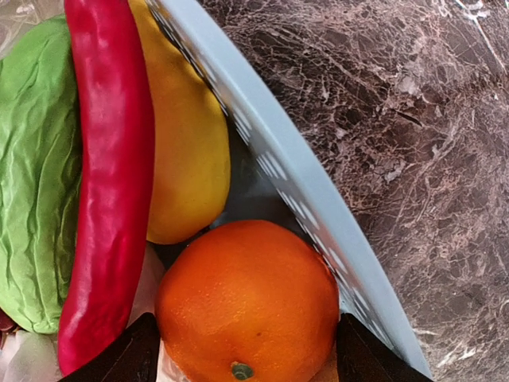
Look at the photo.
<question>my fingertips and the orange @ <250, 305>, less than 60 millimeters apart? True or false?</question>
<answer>True</answer>
